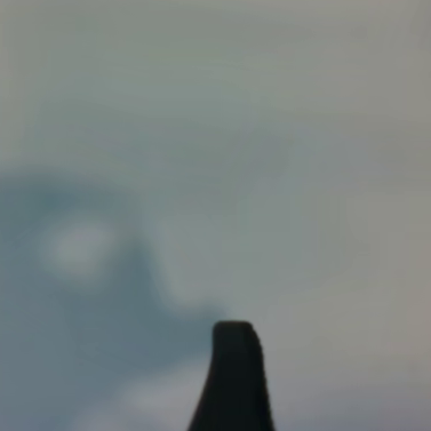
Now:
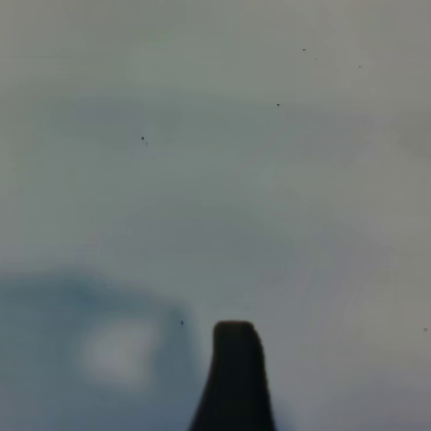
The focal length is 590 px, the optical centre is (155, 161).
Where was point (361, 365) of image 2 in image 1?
[323, 370]
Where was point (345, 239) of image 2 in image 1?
[313, 264]
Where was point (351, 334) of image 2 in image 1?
[315, 344]
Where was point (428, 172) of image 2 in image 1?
[386, 204]
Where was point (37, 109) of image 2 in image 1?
[50, 152]
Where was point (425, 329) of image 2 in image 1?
[377, 339]
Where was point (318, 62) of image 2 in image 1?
[295, 105]
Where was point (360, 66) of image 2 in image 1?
[332, 109]
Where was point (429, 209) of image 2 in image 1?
[385, 237]
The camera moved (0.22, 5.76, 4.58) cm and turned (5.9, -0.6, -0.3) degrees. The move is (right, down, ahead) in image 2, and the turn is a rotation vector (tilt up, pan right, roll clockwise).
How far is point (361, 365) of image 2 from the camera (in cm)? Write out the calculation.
Same point in image 1: (323, 370)
Lens distortion: small
Without the rotation = (323, 370) rotated by (-5.9, 0.6, 0.3) degrees = (336, 443)
Parallax in y = 443 - 365 = 78 px
Pixels from centre = 443 - 161 = 282 px
Depth = (focal length * move down - pixels from centre * move ahead) / parallax = (590 * 5.76 - 282 * 4.58) / 78 = (3398.4 - 1291.56) / 78 = 2106.84 / 78 = 27.0 cm
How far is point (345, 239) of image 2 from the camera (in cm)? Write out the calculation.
Same point in image 1: (313, 264)
Lens distortion: small
Without the rotation = (313, 264) rotated by (-5.9, 0.6, 0.3) degrees = (323, 329)
Parallax in y = 329 - 239 = 90 px
Pixels from centre = 329 - 161 = 168 px
Depth = (focal length * move down - pixels from centre * move ahead) / parallax = (590 * 5.76 - 168 * 4.58) / 90 = (3398.4 - 769.44) / 90 = 2628.96 / 90 = 29.2 cm
